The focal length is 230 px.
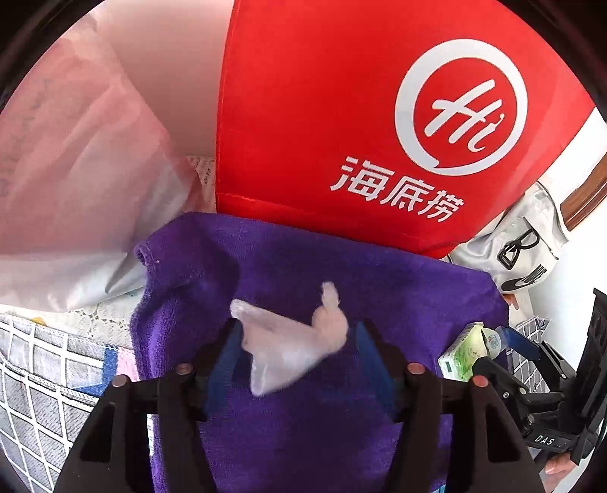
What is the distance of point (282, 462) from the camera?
0.11 metres

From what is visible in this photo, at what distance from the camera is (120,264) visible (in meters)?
0.10

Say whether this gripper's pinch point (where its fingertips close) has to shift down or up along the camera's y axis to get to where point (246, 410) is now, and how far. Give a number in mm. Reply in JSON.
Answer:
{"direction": "down", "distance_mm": 55}

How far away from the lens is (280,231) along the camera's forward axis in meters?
0.15

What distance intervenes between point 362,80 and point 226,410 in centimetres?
18.0

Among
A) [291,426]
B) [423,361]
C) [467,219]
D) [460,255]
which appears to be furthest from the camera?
[460,255]

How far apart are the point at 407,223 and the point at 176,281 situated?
0.502 ft

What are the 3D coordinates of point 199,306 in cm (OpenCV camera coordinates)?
(-5.8, 2.5, 12.5)

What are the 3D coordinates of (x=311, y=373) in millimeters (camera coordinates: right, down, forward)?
(8, 74, 145)

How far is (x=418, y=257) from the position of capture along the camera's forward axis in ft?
0.60

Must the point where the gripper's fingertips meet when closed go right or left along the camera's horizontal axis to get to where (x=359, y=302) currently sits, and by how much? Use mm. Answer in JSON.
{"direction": "right", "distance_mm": 46}

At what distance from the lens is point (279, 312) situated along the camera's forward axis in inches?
6.14

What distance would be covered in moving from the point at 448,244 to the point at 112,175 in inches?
9.62

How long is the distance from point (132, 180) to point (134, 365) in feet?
0.38

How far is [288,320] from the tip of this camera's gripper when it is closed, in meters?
0.02

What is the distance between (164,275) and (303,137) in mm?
92

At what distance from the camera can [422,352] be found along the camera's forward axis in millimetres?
178

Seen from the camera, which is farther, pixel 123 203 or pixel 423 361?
pixel 423 361

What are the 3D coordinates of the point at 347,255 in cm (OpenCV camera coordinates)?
(3.4, -0.6, 16.6)

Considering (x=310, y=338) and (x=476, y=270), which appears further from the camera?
(x=476, y=270)

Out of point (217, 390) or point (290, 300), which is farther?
point (290, 300)

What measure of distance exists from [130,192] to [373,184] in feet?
0.43

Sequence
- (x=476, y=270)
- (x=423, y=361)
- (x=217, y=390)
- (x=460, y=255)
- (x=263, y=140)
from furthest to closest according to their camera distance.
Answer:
(x=460, y=255), (x=476, y=270), (x=423, y=361), (x=263, y=140), (x=217, y=390)

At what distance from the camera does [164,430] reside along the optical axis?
45mm

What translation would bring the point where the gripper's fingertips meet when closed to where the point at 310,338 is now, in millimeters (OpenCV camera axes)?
(7, 13, 11)

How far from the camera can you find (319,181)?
124 mm

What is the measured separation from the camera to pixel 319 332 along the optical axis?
0.15m
